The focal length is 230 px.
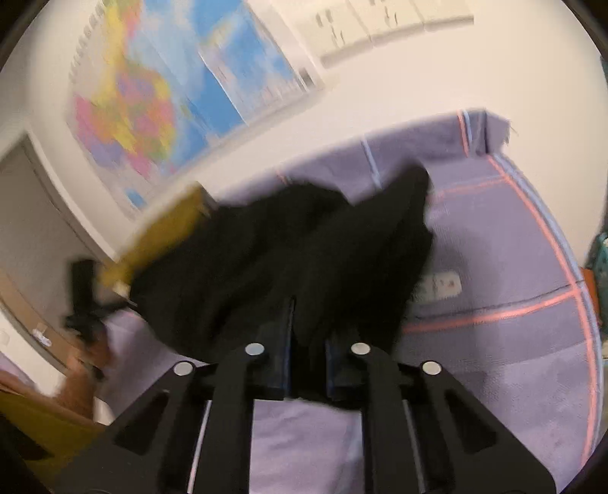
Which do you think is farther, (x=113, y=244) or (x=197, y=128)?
(x=113, y=244)

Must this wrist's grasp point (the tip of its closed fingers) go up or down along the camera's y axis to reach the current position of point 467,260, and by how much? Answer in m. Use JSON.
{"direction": "up", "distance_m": 0.027}

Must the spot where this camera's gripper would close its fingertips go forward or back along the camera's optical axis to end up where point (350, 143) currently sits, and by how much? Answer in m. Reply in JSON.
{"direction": "forward", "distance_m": 0.202}

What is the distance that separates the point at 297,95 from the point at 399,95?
150 mm

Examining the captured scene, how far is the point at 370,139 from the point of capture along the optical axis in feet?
1.028

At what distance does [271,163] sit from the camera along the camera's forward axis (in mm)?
408

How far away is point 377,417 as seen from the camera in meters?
0.046

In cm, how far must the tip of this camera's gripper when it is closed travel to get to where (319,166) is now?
29.5

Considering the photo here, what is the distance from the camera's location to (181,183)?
52.1 centimetres

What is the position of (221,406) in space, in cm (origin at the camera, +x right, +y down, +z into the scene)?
(-2.2, 4.3, 5.0)

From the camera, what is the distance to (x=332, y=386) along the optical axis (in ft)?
0.210

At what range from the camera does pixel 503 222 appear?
0.140 m

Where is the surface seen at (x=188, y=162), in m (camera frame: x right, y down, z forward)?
(-0.263, -0.192, 0.462)

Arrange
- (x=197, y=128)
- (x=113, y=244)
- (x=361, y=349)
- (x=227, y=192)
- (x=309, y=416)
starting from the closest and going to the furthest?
1. (x=361, y=349)
2. (x=309, y=416)
3. (x=197, y=128)
4. (x=227, y=192)
5. (x=113, y=244)

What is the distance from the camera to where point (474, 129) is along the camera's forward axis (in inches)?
9.25

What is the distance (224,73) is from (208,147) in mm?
163

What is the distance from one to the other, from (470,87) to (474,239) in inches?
9.45

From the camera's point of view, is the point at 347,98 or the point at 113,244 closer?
the point at 347,98

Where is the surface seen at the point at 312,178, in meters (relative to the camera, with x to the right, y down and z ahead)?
(0.013, -0.116, 0.385)

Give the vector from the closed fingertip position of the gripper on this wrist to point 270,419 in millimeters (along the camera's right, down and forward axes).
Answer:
(-25, 85, 3)

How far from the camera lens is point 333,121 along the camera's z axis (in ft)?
1.043

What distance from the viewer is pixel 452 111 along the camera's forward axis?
24.1 cm

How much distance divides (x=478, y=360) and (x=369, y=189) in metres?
0.228

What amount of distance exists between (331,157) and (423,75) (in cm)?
19.6

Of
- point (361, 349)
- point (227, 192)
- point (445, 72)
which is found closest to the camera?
point (361, 349)

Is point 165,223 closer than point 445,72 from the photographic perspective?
No

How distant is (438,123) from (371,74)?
0.115m
